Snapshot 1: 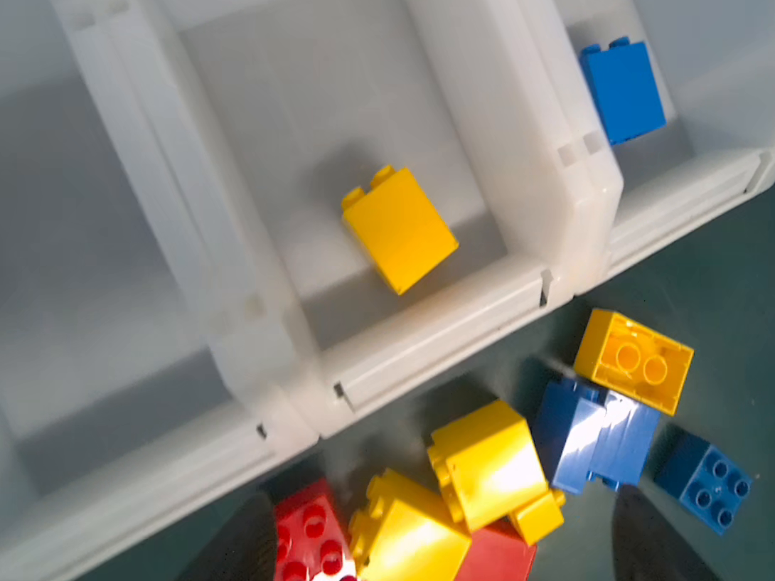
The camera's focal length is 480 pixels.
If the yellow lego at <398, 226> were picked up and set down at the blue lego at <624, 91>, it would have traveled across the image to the right.
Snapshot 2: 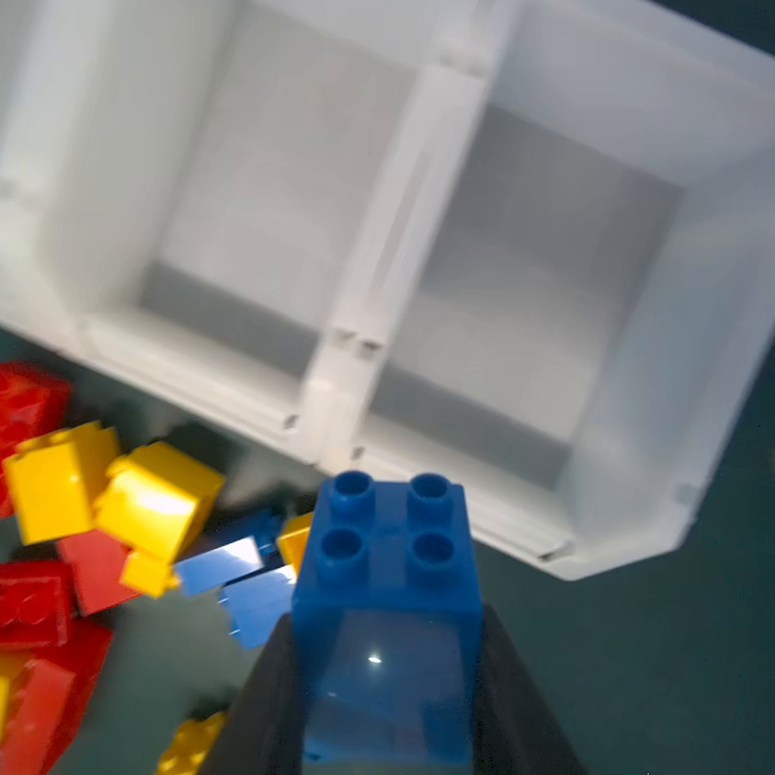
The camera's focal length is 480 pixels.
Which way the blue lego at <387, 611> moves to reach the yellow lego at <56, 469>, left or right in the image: left.
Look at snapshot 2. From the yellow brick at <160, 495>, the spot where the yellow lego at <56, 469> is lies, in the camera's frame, 4.8 cm left, 1.0 cm up and 0.2 cm forward.
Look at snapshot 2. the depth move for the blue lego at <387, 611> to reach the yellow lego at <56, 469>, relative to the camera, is farther
